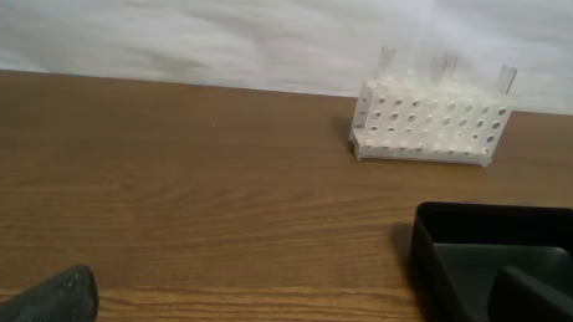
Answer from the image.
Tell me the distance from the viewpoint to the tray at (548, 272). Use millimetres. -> ~364 millimetres
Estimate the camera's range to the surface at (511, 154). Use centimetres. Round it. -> ~56 centimetres
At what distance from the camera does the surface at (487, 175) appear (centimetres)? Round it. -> ~50 centimetres
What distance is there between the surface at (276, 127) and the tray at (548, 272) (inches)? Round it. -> ~13 inches
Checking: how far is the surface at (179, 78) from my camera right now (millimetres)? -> ~618 millimetres
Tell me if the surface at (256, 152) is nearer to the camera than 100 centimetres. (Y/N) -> Y
